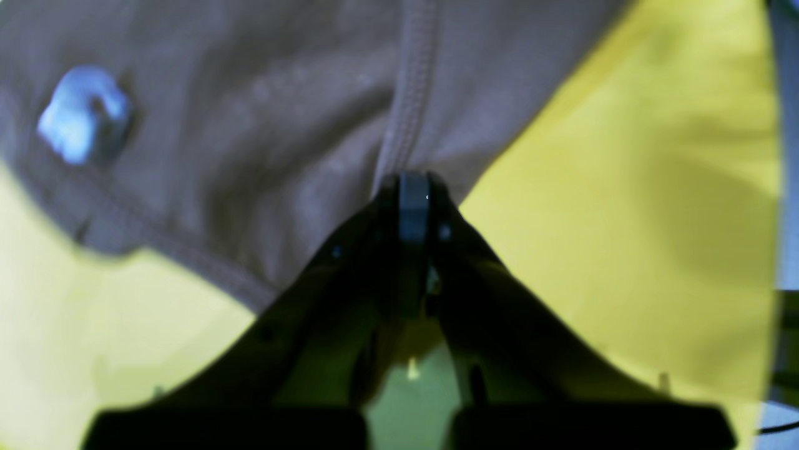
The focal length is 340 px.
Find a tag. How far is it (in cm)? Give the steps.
Pixel: (85, 115)
Opposite edges: (65, 161), (111, 76)
Size in pixels = √((111 − 65)² + (161 − 76)²) = 97 px
Real size ≈ 3.7 cm
Depth = focal length × real size / size in pixels = 340 × 3.7 / 97 = 13.0 cm
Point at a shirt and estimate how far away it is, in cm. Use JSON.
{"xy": [261, 125], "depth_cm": 12.7}
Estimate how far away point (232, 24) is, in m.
0.130
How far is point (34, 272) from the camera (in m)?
0.114
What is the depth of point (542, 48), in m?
0.134
